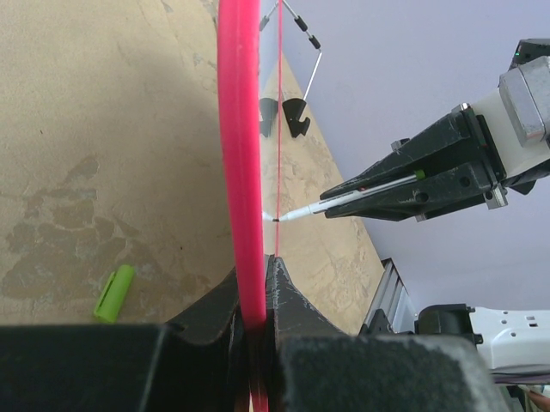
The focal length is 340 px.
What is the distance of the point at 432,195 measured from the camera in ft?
0.818

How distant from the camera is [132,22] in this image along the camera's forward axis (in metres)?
0.353

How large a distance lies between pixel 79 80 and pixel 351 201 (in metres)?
0.246

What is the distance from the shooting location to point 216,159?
15.23 inches

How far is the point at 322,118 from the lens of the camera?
29.37 inches

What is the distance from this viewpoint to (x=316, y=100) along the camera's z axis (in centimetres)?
74.1

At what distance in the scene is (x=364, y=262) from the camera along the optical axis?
654mm

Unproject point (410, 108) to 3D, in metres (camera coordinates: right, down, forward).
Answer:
(0.259, -0.200, 0.665)

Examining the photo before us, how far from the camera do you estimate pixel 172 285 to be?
0.275 meters

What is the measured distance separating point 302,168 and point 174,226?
1.031 feet

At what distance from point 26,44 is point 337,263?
1.520 ft

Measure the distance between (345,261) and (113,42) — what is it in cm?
45.5

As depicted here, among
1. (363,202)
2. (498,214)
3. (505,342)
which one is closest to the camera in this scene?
(363,202)

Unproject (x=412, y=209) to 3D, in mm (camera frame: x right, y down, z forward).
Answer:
(113, 1, 285)

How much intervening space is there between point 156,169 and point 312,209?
0.147 metres

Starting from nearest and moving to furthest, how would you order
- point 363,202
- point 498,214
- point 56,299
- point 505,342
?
point 56,299
point 363,202
point 505,342
point 498,214

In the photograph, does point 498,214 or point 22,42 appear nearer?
point 22,42

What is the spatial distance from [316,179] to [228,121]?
55.0 centimetres

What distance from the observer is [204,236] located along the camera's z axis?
1.069 feet

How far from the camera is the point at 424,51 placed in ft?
2.061

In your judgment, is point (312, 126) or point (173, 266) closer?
point (173, 266)

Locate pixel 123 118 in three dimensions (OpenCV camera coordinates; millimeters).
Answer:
(-140, -80, 296)

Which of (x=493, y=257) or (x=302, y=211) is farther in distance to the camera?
(x=493, y=257)
